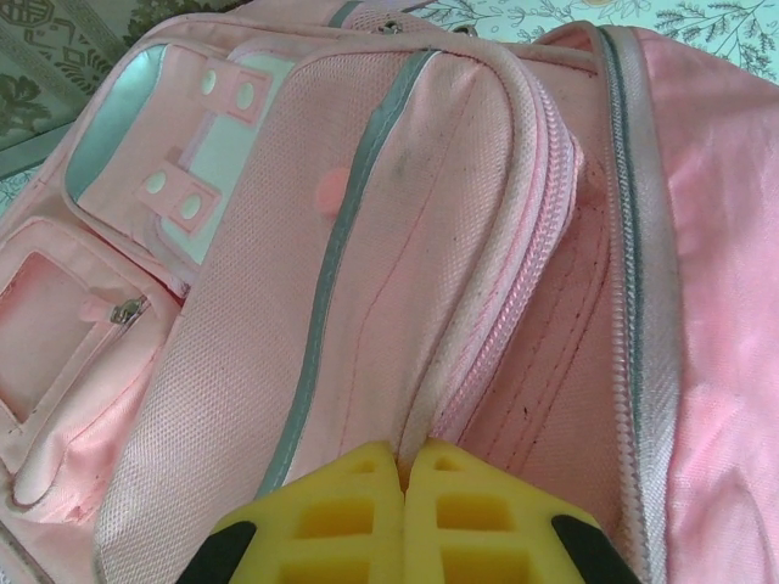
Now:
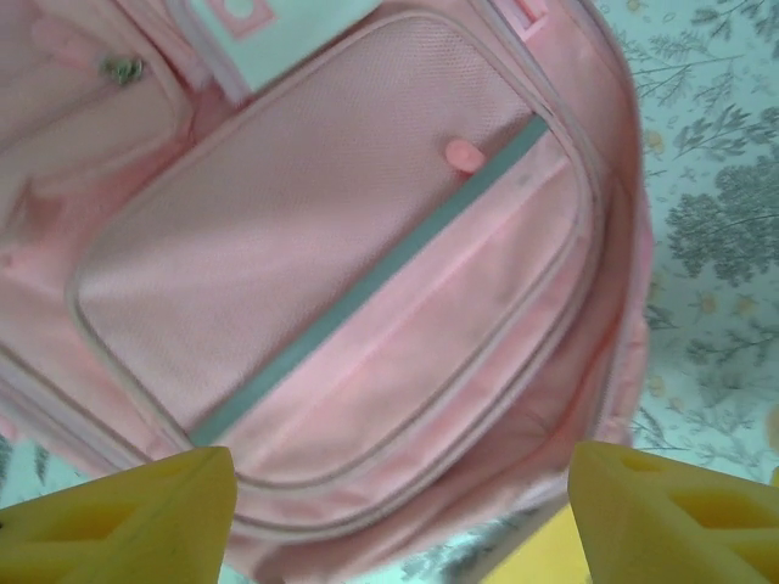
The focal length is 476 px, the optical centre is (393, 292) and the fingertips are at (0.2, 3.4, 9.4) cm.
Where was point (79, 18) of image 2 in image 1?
[105, 287]
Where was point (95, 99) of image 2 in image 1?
[108, 348]
